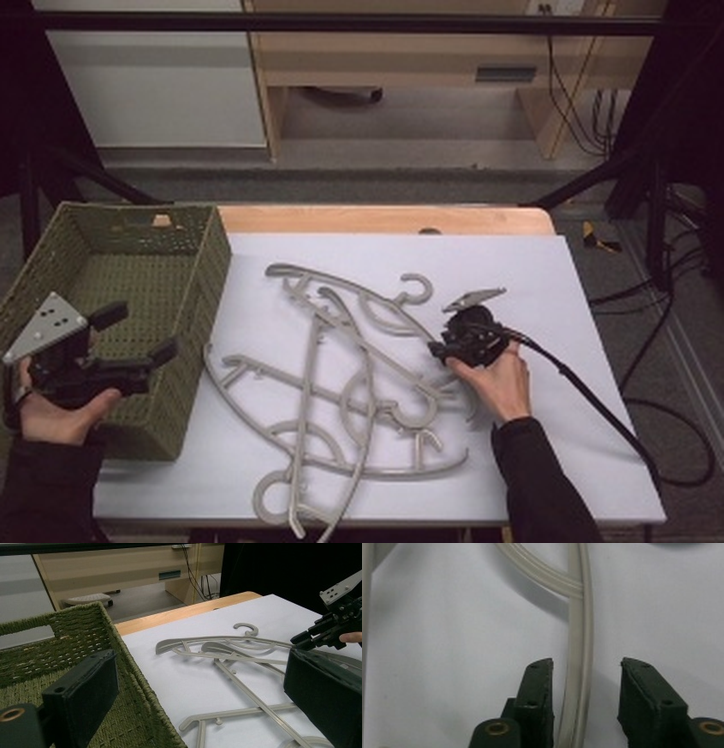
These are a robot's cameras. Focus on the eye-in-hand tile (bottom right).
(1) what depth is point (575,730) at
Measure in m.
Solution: 0.104m.
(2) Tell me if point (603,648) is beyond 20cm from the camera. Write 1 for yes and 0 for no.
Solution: 0
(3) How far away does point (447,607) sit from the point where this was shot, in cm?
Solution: 14.3cm.
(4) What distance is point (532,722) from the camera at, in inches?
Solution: 2.7in.
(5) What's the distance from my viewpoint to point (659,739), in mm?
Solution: 67mm.
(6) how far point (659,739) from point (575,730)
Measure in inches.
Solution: 1.6in.
